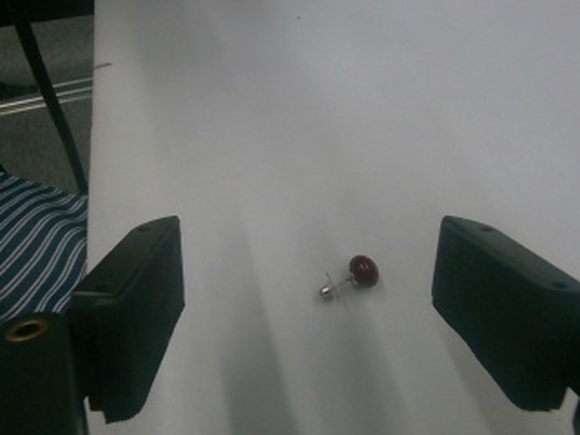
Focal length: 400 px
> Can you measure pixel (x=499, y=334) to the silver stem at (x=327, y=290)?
64 millimetres
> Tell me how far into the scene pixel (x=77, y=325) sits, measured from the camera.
61 millimetres
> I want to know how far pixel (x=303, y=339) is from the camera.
128 millimetres
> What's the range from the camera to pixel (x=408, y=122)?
174 millimetres
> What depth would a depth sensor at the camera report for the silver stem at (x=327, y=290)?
136 millimetres
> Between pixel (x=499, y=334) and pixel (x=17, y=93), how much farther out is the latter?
1027 millimetres
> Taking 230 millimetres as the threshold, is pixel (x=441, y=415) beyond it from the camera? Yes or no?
No
